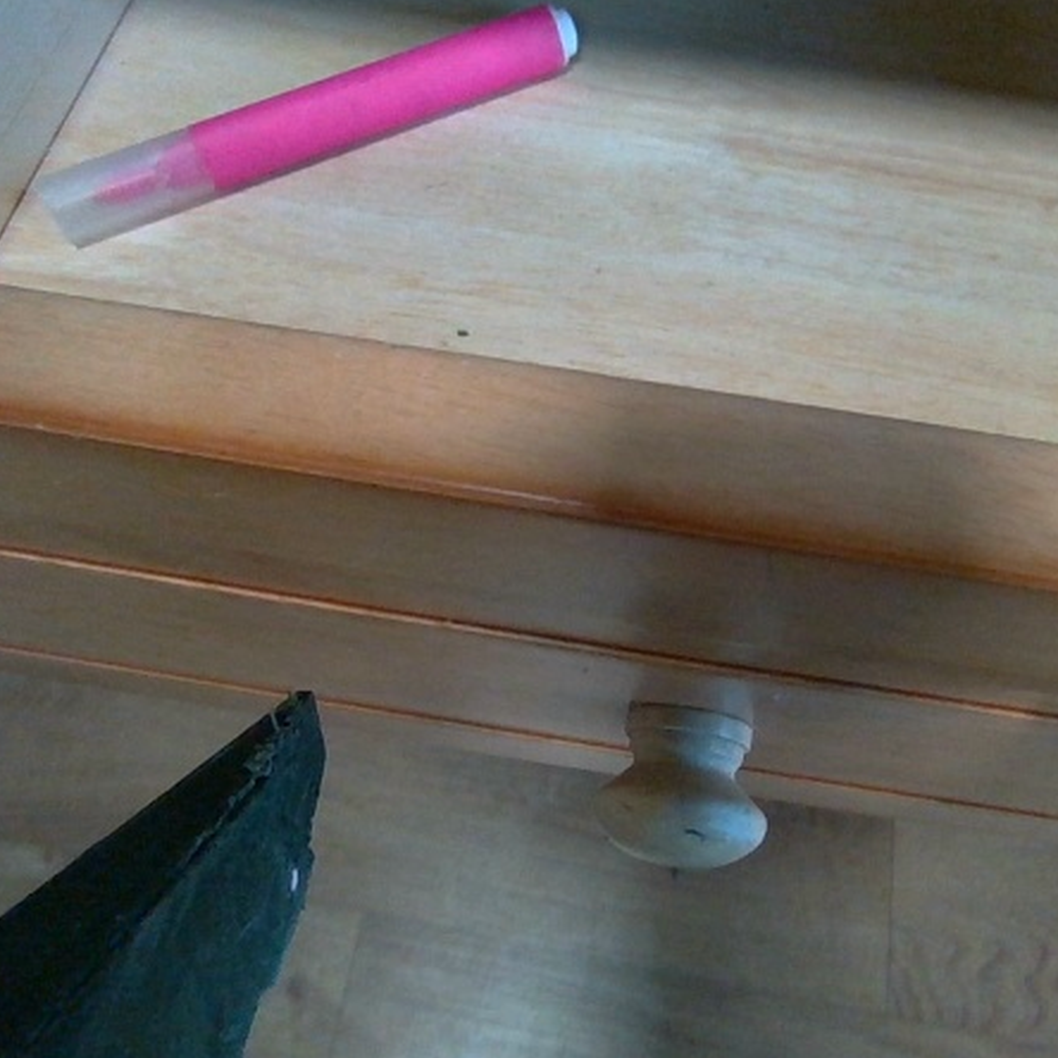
The object referred to as the pink marker at (167,175) is roughly 12.1 centimeters long.
The pink marker at (167,175) is at a depth of 20.0 centimeters.
